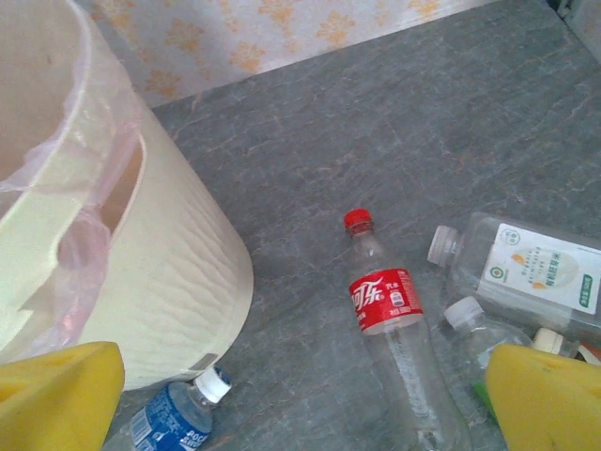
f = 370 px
The side-to-side move that centers the gripper on the white-labelled bottle at pixel (526, 268) is 7.9 in right.
The jaws are nearer to one of the blue-labelled bottle at pixel (174, 418) and the red-labelled bottle at pixel (387, 301), namely the red-labelled bottle.
Depth-wise, along the approach, the white-labelled bottle at pixel (526, 268) lies in front of the fingers by 8.2 in.
